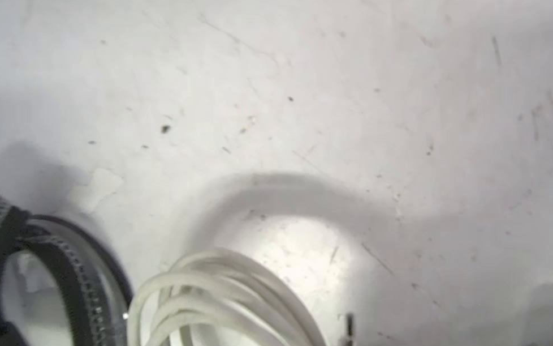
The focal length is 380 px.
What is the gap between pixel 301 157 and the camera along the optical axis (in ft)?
0.369

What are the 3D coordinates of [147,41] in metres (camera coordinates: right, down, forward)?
(-0.039, -0.038, 0.127)

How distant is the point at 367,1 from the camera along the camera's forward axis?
9.7cm

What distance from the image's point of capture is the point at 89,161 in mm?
147

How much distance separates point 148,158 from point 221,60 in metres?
0.041

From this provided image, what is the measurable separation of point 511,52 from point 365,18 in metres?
0.037

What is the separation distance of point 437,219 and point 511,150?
0.025 metres

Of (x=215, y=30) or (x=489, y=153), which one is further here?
(x=215, y=30)

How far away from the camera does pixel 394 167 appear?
0.334ft

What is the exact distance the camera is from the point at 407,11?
0.094 meters

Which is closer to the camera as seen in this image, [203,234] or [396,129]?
[396,129]

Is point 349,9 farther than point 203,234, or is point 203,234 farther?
point 203,234

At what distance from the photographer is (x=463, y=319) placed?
0.101m

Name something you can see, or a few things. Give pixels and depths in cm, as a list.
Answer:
- table (377, 87): 10.0 cm

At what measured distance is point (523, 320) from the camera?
3.72 inches

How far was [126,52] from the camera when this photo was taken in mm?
131

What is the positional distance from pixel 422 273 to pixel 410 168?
0.029 meters

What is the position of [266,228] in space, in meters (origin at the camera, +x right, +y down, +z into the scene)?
(-0.002, 0.016, 0.121)
